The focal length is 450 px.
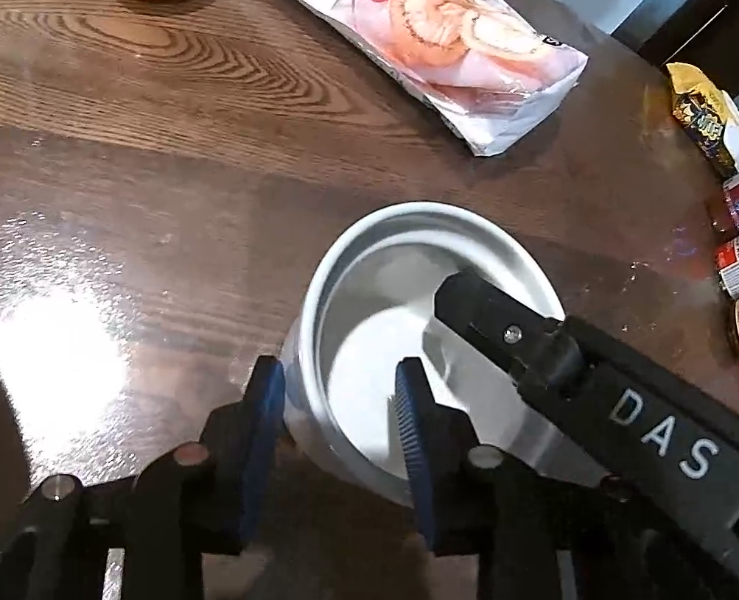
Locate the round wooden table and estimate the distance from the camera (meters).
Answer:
[90,144], 0.152 meters

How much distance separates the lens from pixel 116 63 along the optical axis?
0.17 m

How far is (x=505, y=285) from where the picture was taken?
14.3 centimetres

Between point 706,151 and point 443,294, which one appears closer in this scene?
point 443,294

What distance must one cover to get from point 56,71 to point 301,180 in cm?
13.4

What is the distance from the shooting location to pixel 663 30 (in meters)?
2.34

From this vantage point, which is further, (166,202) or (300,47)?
(300,47)

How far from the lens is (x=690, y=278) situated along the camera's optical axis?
300 mm

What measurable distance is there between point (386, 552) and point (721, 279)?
0.37 metres

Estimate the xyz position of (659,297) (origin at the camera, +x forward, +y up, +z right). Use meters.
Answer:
(0.268, -0.003, 0.202)

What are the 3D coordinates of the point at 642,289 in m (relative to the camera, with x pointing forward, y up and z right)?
(0.261, 0.003, 0.181)

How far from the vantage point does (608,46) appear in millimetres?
403

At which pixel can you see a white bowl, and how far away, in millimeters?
[383, 292], 154 millimeters

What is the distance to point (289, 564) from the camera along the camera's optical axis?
0.446 ft

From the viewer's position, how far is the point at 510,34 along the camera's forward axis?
0.638 ft

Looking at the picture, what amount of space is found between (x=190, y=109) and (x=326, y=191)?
0.237ft

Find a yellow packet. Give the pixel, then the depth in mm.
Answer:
[708,115], 377 mm

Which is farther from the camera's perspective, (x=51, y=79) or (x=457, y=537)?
(x=51, y=79)

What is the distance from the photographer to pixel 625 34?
2444 mm

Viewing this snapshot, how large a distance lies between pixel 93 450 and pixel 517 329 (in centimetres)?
13.5
